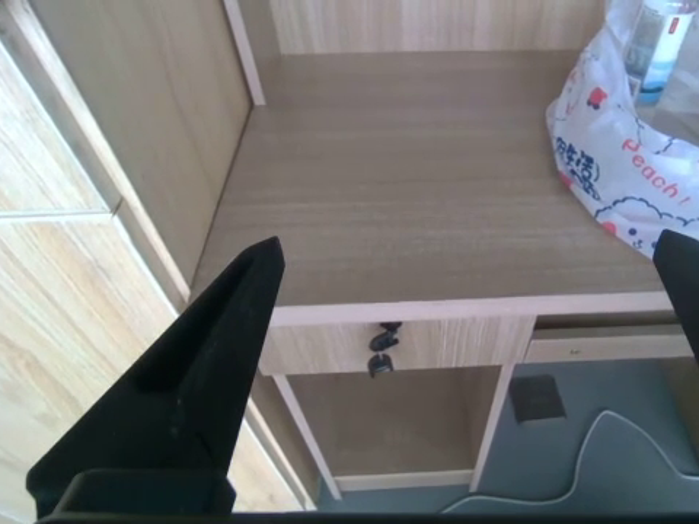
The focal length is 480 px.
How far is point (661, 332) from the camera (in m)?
0.516
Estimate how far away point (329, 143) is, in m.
0.565
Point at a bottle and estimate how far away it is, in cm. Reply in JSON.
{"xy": [641, 57], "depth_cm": 51.5}
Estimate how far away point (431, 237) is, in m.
0.470
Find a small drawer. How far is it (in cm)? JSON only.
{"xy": [462, 342], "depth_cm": 50.3}
